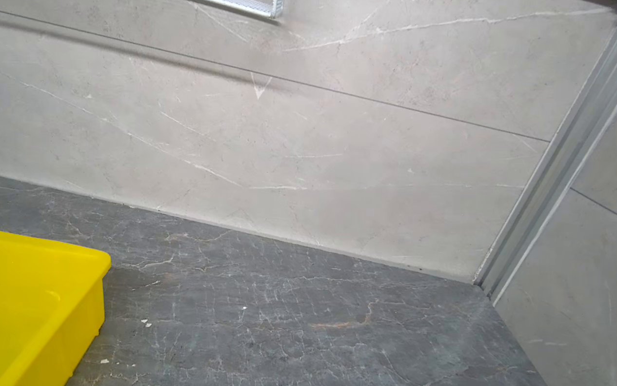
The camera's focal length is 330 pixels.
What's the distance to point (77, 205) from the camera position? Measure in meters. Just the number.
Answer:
0.462
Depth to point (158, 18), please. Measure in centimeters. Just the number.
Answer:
43.0
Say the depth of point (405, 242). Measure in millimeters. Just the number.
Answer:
565
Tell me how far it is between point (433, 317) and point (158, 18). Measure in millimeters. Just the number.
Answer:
524
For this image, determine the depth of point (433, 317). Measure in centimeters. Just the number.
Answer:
45.4
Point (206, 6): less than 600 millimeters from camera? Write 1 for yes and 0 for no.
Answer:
1
